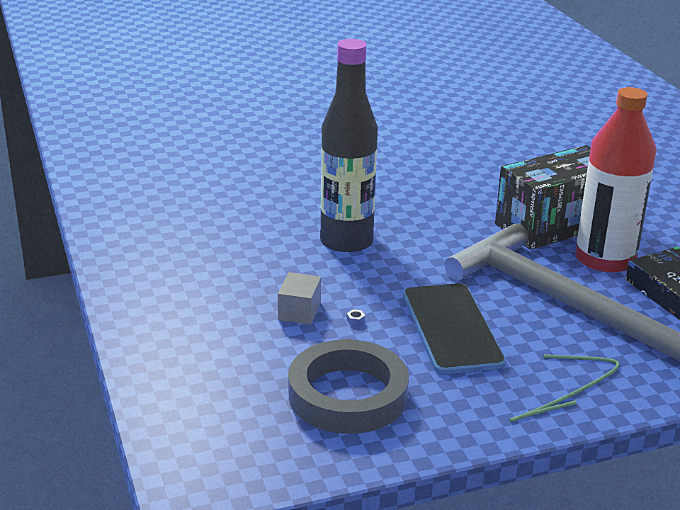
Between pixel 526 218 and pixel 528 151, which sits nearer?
pixel 526 218

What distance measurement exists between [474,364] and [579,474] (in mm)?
1295

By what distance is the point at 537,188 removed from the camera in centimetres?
123.7

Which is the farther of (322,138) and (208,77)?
(208,77)

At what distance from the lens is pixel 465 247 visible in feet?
4.183

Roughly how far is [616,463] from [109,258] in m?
1.400

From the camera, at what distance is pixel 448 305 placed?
115.8cm

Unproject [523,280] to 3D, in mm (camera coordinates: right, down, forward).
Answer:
(194, 27, 1201)

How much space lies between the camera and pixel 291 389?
101.4cm

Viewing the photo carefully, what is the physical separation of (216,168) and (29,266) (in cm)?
154.0

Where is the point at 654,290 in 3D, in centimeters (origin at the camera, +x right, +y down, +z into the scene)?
(32.6, 3.6, 118.2)

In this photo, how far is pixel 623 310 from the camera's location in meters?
1.126

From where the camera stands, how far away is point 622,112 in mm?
1166

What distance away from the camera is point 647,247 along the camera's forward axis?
1.283 m

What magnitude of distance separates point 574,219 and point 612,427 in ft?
1.107

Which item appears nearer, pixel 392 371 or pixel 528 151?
pixel 392 371

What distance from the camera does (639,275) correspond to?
47.20 inches
